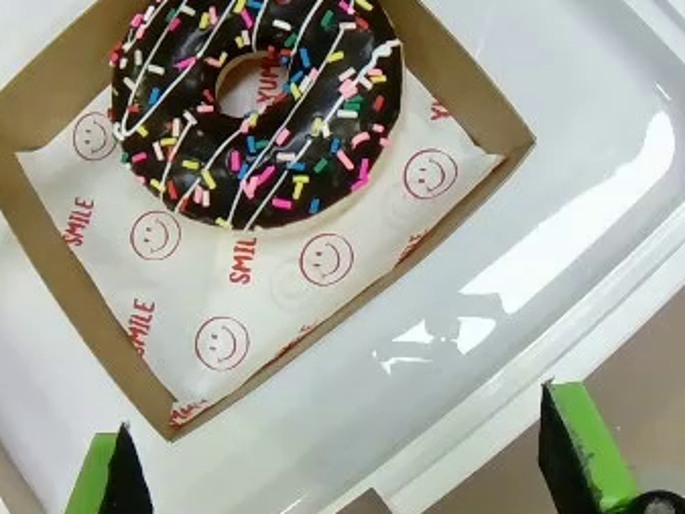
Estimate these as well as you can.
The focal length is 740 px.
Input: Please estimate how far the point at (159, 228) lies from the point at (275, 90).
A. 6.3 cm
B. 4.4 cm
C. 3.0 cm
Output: A
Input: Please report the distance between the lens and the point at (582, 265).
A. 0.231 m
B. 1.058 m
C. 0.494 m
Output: A
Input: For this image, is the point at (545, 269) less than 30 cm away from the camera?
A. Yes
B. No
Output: A
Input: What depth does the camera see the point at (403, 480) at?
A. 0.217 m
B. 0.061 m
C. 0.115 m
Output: A
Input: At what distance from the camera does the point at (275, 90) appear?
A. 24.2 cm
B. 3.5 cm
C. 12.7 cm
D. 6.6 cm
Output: A
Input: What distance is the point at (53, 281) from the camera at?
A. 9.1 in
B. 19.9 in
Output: A
